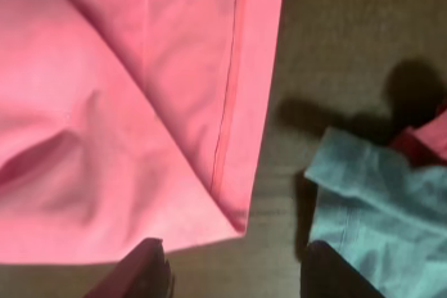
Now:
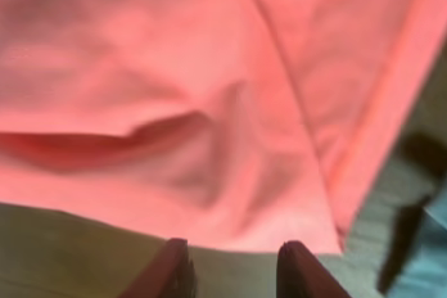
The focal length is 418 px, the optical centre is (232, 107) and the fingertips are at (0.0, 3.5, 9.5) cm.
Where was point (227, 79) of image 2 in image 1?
[85, 92]
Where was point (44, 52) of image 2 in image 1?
out of view
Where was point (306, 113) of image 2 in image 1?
[164, 108]
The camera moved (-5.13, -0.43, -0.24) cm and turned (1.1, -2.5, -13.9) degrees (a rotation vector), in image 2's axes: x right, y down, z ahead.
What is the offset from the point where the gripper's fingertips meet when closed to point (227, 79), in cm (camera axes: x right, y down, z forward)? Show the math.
In image 1: (85, 92)
Lens distortion: small
Corrected for the turn = (85, 92) rotated by (-1.1, 2.5, 13.9) degrees = (112, 68)
Parallax in x = 112 − 227 = -115 px
Pixels from centre = 112 − 232 = -120 px
Depth = (focal length × move right − pixels from centre × move ahead) ÷ parallax = (418 × (-5.13) − (-120) × (-0.24)) ÷ (-115) = (-2144.34 − 28.8) ÷ (-115) = -2173.14 ÷ (-115) = 18.9 cm
Right of the camera = (x − centre x) × depth ÷ focal length = (227 − 232) × 18.9 ÷ 418 = -0.2 cm
Down from the camera = (y − centre y) × depth ÷ focal length = (79 − 107) × 18.9 ÷ 418 = -1.3 cm
From the fingertips = (right, down, depth) − fingertips = (-0.2, -1.3, 18.9) − (0.0, 3.5, 9.5) = (-0.2, -4.8, 9.4) cm
Would closing now pinch that exact spot? no
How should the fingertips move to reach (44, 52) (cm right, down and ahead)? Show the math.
In image 1: out of view, so can't triangulate
Estimated depth ≈ 18.0 cm
Right of the camera = (x − centre x) × depth ÷ focal length = (44 − 232) × 18.0 ÷ 418 = -8.1 cm
Down from the camera = (y − centre y) × depth ÷ focal length = (52 − 107) × 18.0 ÷ 418 = -2.4 cm
From the fingertips = (right, down, depth) − fingertips = (-8.1, -2.4, 18.0) − (0.0, 3.5, 9.5) = (-8.1, -5.9, 8.5) cm
Would closing now pinch that exact spot? no
